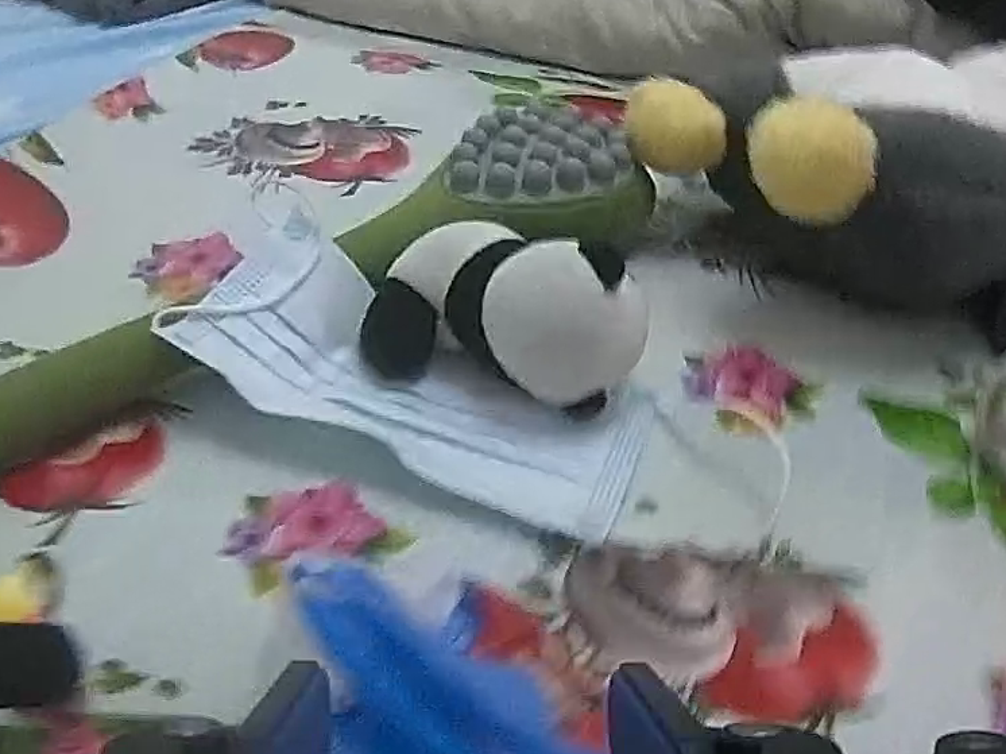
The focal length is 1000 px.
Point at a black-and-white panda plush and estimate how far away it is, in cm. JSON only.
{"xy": [553, 314], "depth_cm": 34.2}
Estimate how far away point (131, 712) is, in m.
0.265
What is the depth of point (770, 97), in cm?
42.9
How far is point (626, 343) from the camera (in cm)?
34.6
